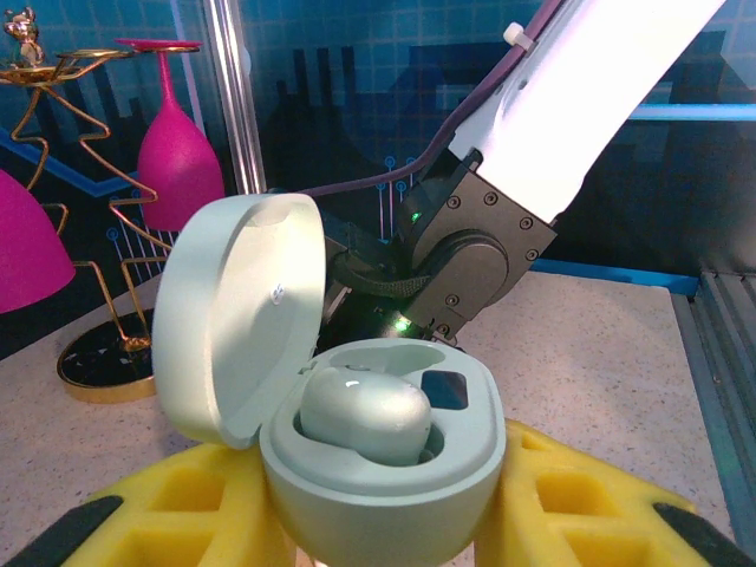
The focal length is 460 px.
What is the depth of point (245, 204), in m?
0.07
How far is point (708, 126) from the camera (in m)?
0.55
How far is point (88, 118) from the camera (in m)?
0.39
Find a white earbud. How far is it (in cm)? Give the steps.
Pixel: (369, 412)
Endpoints: (305, 390), (427, 434)
Size in the image = √((427 − 305)² + (434 − 390)²) = 130 px
Physical size ≈ 2.0 cm
Distance from the camera = focal length × physical size / size in the image = 460 × 2.0 / 130 = 7.1 cm
